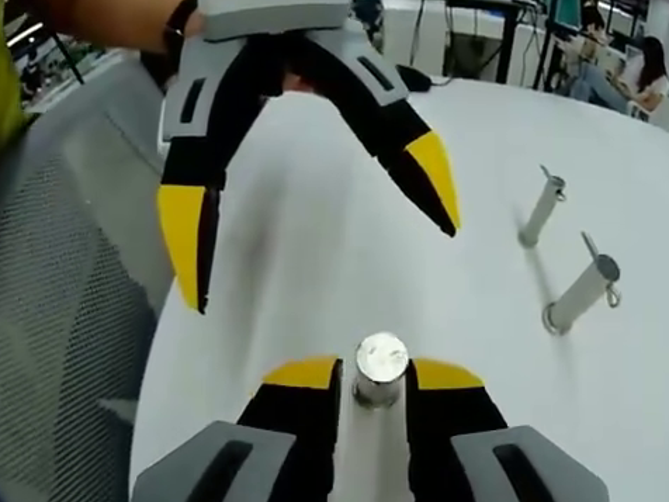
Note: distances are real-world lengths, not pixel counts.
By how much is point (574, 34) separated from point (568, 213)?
64.14 inches

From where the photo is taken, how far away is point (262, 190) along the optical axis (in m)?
0.266

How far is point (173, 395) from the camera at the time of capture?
0.152 metres

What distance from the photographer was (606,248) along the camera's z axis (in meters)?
0.187

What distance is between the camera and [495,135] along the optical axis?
1.003ft

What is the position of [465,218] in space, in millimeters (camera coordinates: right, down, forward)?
(106, -25, 225)

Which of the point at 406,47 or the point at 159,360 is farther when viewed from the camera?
the point at 406,47

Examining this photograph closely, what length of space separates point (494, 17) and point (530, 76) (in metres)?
0.480

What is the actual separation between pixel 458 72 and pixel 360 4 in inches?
49.86

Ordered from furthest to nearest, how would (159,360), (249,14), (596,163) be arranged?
(596,163) > (159,360) > (249,14)

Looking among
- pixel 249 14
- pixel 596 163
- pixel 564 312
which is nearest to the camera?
pixel 249 14

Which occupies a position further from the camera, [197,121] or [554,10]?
[554,10]

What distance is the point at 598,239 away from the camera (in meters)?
0.195

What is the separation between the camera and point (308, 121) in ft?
1.137

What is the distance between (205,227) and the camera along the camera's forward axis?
10.6 centimetres

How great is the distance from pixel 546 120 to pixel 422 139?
0.382 metres

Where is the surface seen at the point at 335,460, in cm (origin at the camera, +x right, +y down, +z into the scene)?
(-0.2, 10.9, 12.8)

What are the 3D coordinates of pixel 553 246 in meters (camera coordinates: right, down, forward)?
(0.178, 0.000, 0.197)

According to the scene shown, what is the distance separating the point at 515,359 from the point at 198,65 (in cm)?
23.5

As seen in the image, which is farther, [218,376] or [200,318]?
[200,318]

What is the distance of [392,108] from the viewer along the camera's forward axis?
0.127 m

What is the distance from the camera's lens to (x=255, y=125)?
0.353 meters

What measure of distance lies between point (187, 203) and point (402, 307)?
5.41 inches
